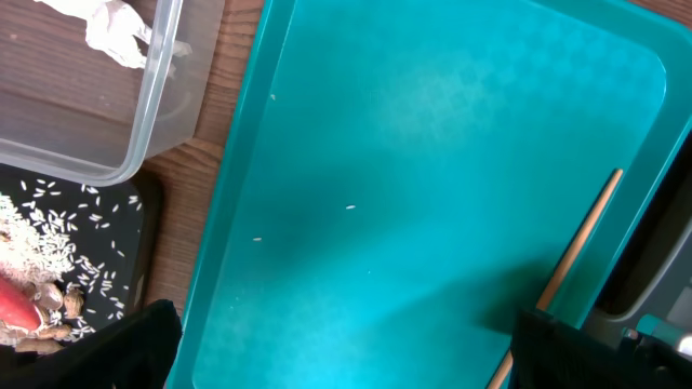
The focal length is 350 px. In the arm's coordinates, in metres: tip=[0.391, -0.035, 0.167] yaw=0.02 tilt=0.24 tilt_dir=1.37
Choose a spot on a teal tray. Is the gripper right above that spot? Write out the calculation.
Teal tray: at (450, 113)
Spot straight below the gripper: (333, 191)
Error right in the image ≈ 0.083 m
Error up in the image ≈ 0.056 m
Image right, in the arm's axes = (cos(yaw), sin(yaw)) = (cos(0.02), sin(0.02)) = (1.000, 0.020)
Image up, in the arm's axes = (-sin(yaw), cos(yaw)) = (-0.020, 1.000)
Move = error right · image right + error up · image up = 0.083 · (1.000, 0.020) + 0.056 · (-0.020, 1.000) = (0.082, 0.058) m
New position = tip + move = (0.391, -0.035) + (0.082, 0.058) = (0.473, 0.023) m
Distance to move = √(0.082² + 0.058²) = 0.100 m
Lined up (within 0.02 m)? 0.100 ≥ 0.02, so no
